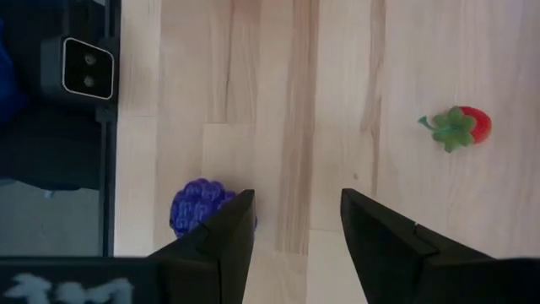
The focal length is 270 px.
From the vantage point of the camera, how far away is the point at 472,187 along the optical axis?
0.591 ft

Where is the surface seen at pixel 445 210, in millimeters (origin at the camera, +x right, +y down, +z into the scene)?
(120, 39, 185)

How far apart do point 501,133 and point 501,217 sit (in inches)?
2.18

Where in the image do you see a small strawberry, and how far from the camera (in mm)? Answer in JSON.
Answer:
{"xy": [460, 127], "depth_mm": 167}

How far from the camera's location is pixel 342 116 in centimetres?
20.2

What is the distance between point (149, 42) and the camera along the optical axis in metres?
0.246

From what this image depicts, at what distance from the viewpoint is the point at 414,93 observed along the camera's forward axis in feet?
0.619

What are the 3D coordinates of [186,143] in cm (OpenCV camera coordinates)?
(-7.4, -0.9, 23.7)

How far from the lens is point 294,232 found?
8.36 inches

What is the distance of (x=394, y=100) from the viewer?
192mm

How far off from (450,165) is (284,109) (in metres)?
0.123

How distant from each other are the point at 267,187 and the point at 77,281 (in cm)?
18.4

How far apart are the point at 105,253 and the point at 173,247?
0.253 meters

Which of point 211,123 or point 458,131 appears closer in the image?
point 458,131

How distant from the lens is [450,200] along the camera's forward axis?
0.603ft

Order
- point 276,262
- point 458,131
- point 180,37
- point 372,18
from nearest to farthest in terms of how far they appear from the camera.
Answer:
1. point 458,131
2. point 372,18
3. point 276,262
4. point 180,37

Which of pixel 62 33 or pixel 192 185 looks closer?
pixel 192 185

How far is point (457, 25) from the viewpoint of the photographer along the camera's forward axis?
0.181 meters
